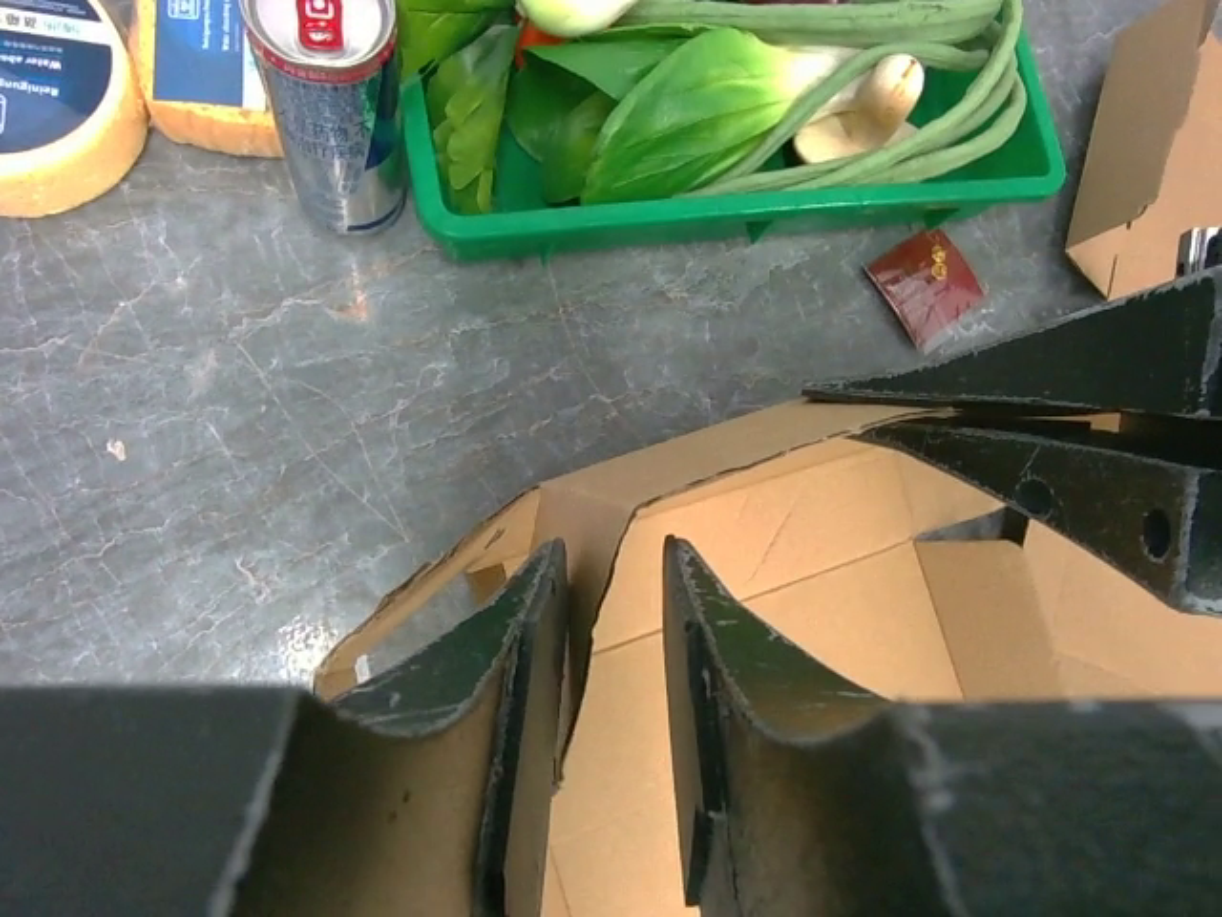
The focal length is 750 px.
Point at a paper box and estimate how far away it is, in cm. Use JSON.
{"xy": [1148, 190], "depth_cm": 44.8}
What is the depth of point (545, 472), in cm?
39.1
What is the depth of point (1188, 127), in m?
0.447
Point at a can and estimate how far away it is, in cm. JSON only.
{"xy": [325, 52], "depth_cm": 26.1}
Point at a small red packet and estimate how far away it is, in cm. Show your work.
Position in the image: (930, 287)
Endpoints: (901, 244), (954, 323)
Apparent size = √((954 − 901)² + (323 − 244)²) = 95 px
Real size ≈ 6.0 cm
Depth = focal length × real size / apparent size = 750 × 6.0 / 95 = 47.4 cm
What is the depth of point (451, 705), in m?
0.072
